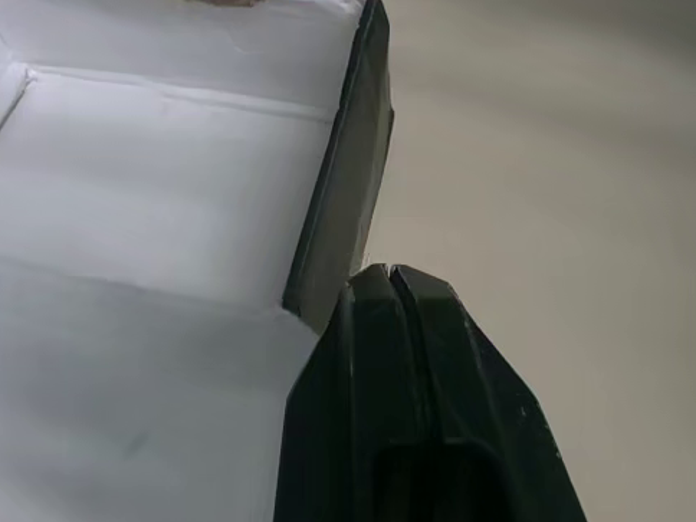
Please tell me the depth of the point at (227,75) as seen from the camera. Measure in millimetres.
218
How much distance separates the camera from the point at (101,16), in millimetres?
206
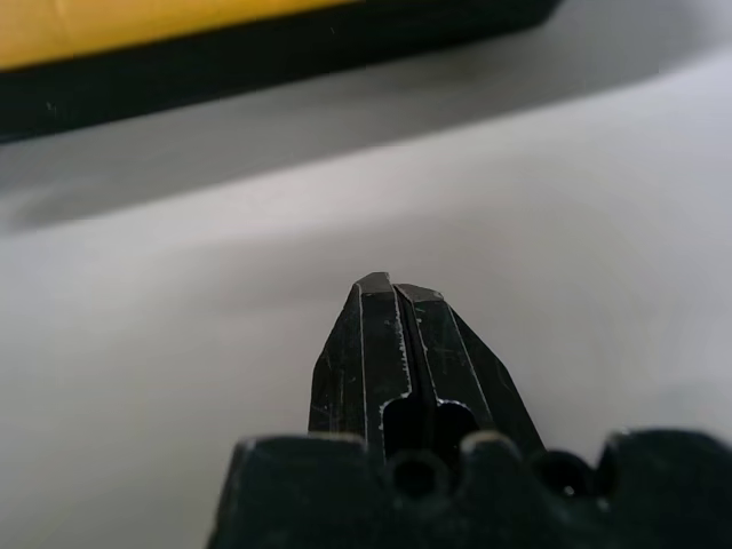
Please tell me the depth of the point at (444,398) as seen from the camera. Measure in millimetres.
63
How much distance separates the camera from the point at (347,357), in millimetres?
70
